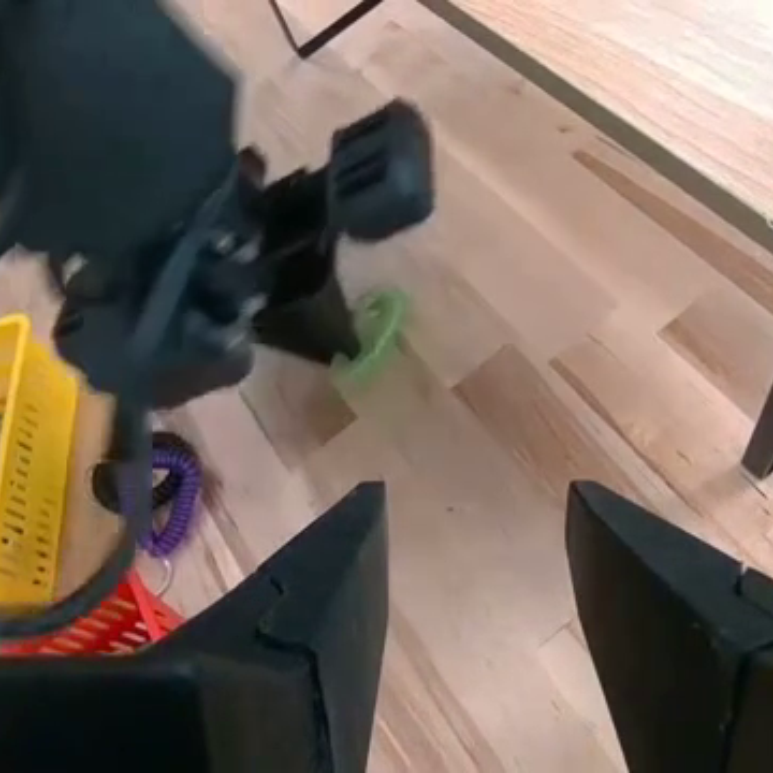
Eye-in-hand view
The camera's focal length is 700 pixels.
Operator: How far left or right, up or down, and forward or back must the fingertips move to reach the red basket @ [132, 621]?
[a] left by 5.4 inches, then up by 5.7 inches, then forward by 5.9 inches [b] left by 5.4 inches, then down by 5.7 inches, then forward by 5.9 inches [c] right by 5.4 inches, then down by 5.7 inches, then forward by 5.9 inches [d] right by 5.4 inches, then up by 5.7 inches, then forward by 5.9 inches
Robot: [b]
